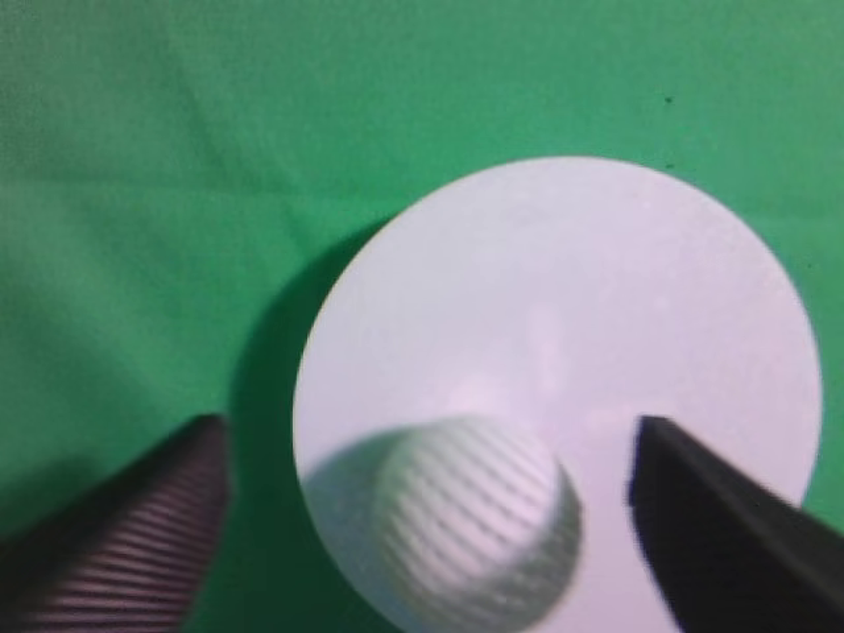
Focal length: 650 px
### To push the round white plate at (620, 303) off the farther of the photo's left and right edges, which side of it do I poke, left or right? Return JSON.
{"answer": "right"}

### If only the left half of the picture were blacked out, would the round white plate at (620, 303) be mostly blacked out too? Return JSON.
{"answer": "no"}

